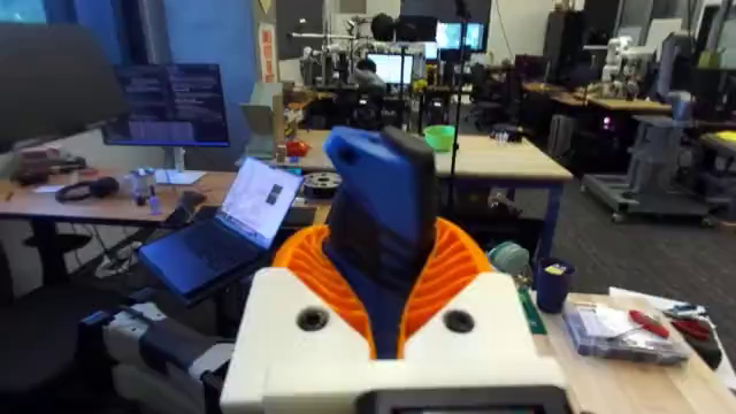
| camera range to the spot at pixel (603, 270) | 2.63 m |
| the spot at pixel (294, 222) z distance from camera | 1.58 m |
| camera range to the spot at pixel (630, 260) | 2.76 m |
